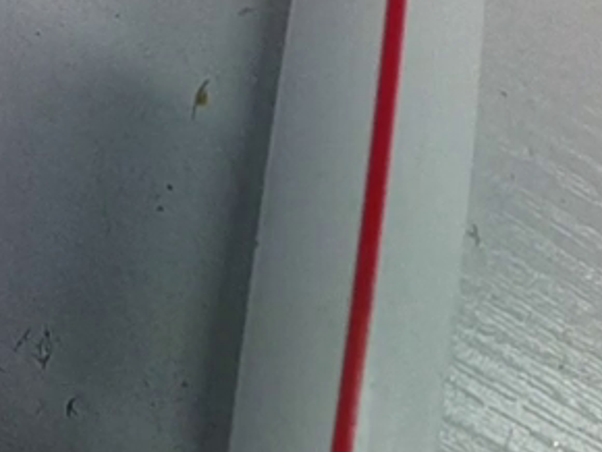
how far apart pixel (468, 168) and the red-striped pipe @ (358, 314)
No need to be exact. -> 1 inch
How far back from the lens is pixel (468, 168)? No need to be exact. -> 4 inches
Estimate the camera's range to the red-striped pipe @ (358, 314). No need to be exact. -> 3 inches
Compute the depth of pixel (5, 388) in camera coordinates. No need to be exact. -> 4 inches
